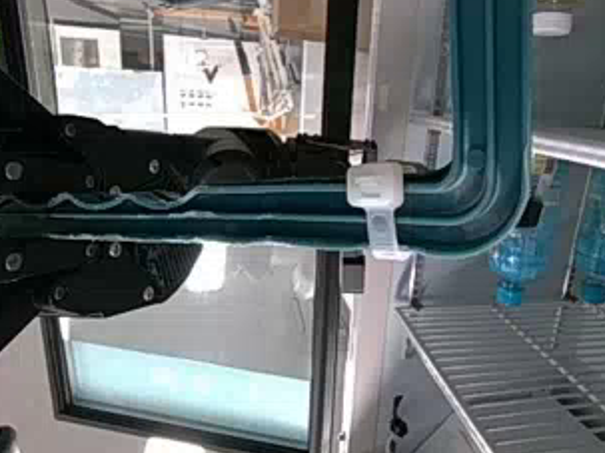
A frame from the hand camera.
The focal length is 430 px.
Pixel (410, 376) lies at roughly 648 mm from the camera.
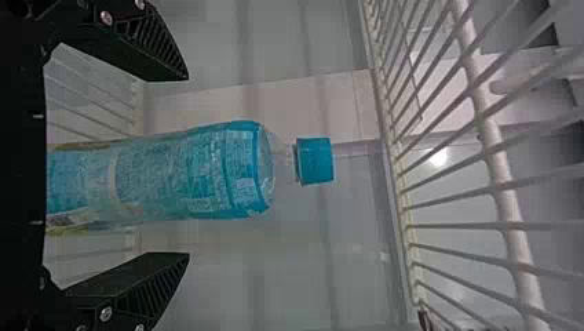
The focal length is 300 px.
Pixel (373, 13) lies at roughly 330 mm from the camera.
